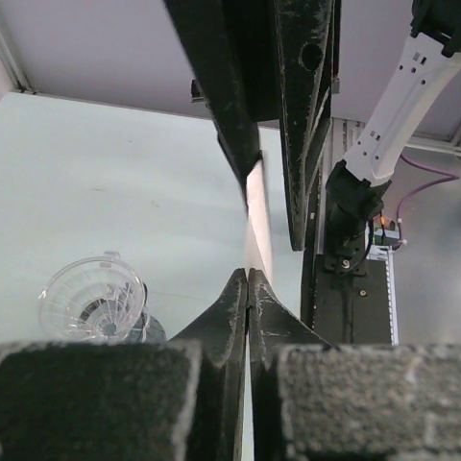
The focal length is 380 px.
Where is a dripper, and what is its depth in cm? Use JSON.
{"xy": [94, 297], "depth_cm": 43.1}
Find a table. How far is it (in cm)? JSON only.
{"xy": [58, 173], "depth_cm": 71.6}
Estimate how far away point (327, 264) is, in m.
0.624
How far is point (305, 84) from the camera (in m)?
0.146
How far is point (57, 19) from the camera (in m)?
0.777
